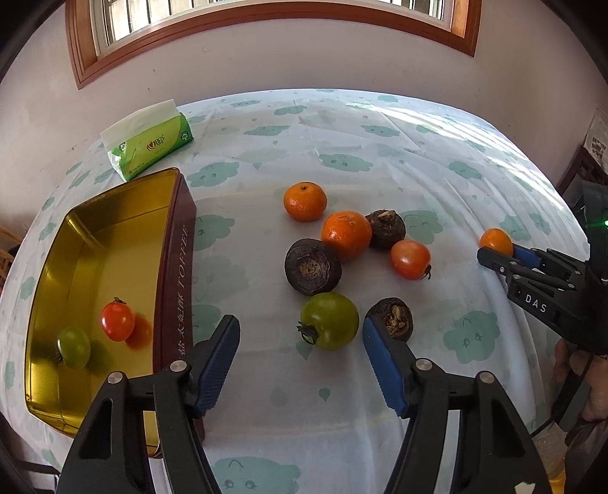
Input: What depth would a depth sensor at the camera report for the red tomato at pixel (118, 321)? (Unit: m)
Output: 0.131 m
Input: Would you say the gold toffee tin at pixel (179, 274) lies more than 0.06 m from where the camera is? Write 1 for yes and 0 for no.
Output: 1
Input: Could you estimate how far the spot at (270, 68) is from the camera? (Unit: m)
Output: 0.569 m
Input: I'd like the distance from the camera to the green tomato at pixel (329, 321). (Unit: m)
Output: 0.129 m
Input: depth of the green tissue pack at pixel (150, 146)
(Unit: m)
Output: 0.266 m
